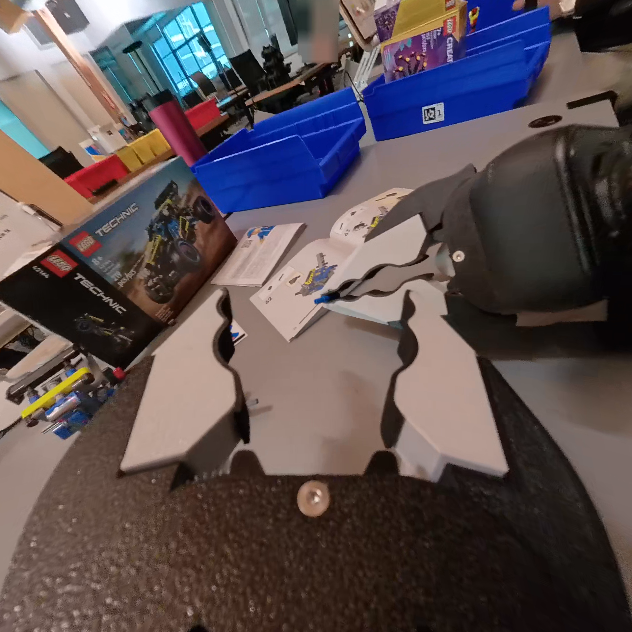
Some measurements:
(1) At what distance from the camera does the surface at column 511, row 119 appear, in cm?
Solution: 39.4 centimetres
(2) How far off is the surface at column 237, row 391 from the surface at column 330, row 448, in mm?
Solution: 128 millimetres
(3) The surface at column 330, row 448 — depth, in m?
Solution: 0.179 metres
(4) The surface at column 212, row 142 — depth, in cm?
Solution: 195.6 centimetres
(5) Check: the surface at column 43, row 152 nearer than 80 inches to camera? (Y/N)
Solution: N
